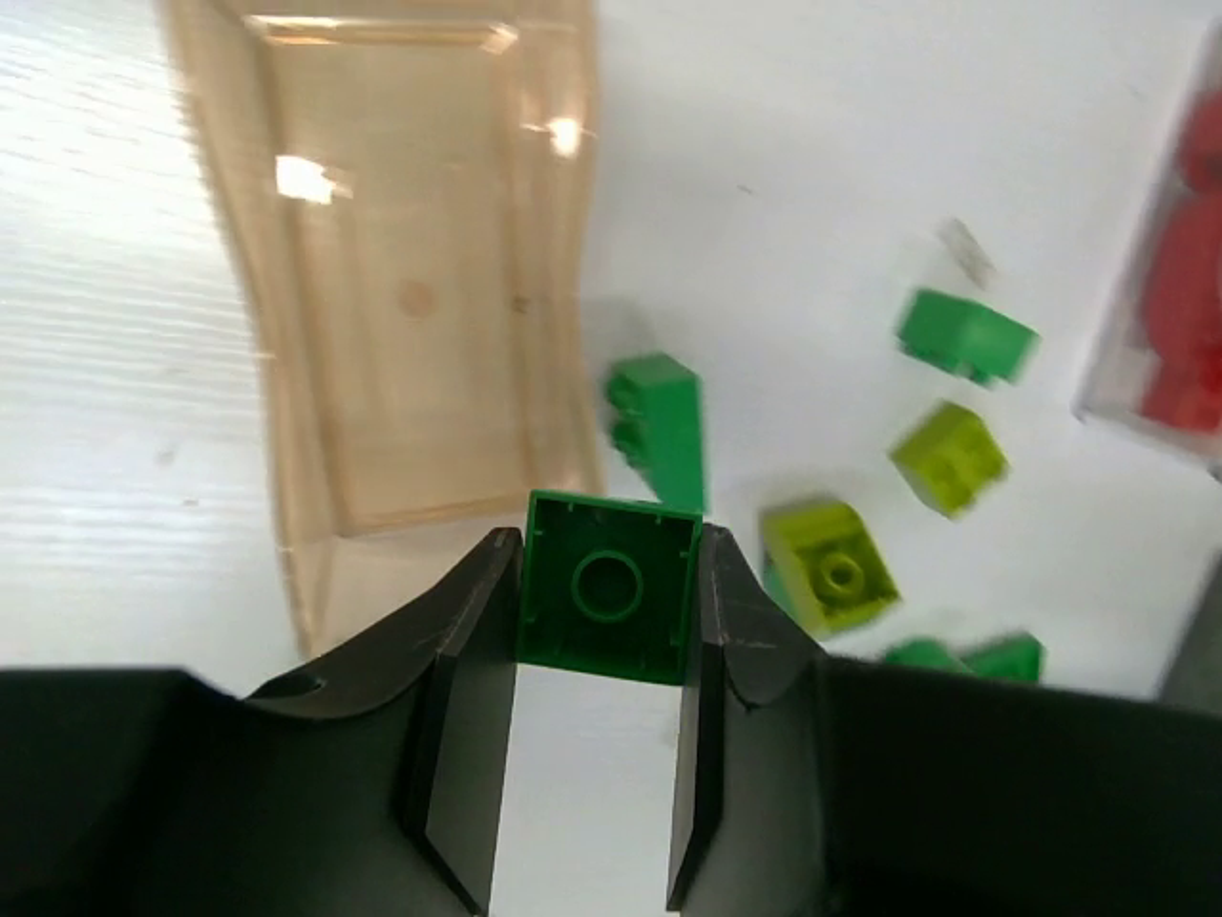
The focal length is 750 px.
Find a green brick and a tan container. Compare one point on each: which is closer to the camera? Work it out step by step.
Green brick: pixel (948, 457), depth: about 28.1 cm
Tan container: pixel (396, 148), depth: about 20.8 cm
Depths: 20.8 < 28.1
Closer to the camera: tan container
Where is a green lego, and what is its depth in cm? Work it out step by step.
Location: (608, 574)
Edges: (597, 673), (617, 501)
Size in the image = sqrt((617 - 597)^2 + (673 - 501)^2) = 173 px
Physical size: about 3.2 cm
Depth = focal length * physical size / size in the image = 750 * 3.2 / 173 = 13.9 cm
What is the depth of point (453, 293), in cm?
22.7
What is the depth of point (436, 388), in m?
0.236
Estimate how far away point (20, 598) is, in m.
0.223
